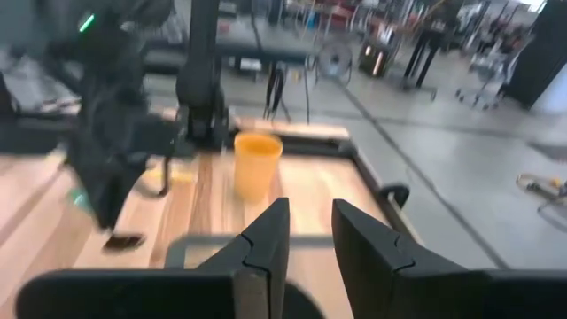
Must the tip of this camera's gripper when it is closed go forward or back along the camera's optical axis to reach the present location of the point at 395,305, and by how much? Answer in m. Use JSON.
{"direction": "back", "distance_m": 0.051}

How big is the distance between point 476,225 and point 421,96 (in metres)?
3.01

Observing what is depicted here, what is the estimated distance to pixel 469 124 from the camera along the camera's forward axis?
380.4cm

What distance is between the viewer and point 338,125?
296.5 centimetres

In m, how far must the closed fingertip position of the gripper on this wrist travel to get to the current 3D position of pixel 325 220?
0.41

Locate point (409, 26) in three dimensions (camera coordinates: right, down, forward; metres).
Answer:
(1.943, -2.079, 4.397)

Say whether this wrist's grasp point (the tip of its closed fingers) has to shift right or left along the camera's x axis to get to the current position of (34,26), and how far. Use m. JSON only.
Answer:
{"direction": "left", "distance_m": 0.185}

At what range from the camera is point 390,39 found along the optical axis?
464.8cm

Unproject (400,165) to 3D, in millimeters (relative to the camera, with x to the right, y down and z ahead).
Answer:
(1028, 38, 2515)

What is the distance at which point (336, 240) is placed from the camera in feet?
0.32

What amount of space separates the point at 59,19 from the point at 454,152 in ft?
11.01

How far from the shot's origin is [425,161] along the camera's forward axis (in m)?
2.68

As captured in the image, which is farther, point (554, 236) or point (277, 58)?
point (554, 236)

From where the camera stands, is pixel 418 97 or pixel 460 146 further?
pixel 418 97

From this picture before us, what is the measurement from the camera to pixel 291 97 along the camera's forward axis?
3392 mm

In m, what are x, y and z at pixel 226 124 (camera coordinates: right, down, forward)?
(-0.131, -0.083, 0.657)

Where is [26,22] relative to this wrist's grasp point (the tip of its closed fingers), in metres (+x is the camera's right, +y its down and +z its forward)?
(-0.189, -0.114, 0.088)

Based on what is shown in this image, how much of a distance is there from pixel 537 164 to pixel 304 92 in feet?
8.95

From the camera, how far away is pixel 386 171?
238.2cm

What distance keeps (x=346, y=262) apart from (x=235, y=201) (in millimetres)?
432

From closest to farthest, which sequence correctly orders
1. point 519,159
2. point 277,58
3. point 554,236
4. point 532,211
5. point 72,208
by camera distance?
point 72,208 < point 277,58 < point 554,236 < point 532,211 < point 519,159

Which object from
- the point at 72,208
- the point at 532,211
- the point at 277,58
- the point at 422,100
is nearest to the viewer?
the point at 72,208

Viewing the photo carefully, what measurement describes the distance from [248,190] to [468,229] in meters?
2.01

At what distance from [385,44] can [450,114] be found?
1526 mm

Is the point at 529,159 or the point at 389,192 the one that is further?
the point at 529,159

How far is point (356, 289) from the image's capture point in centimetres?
8.0

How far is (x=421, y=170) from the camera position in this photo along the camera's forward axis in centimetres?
251.2
